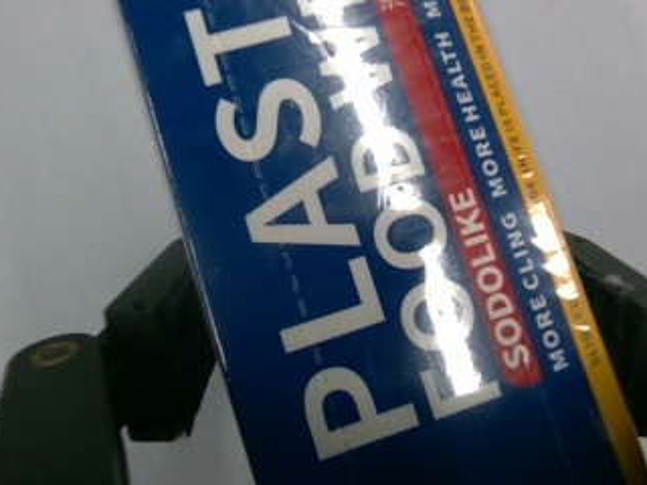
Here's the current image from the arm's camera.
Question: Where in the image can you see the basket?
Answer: No basket in view

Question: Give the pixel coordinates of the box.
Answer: (x=368, y=233)

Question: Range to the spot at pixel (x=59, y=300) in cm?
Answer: Approx. 10.9 cm

